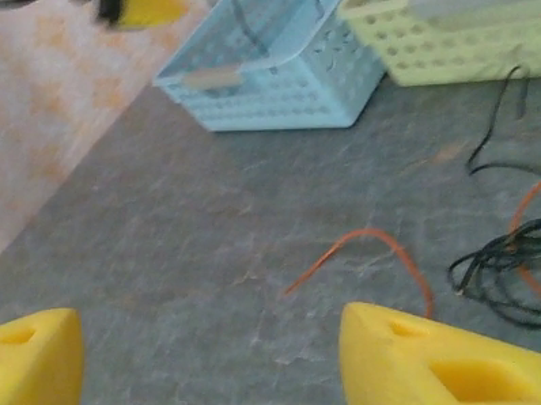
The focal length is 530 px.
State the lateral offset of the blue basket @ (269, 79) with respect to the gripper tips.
right by 4.8 centimetres
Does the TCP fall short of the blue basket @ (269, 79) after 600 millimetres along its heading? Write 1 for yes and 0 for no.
0
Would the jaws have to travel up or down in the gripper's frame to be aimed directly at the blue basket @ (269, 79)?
down
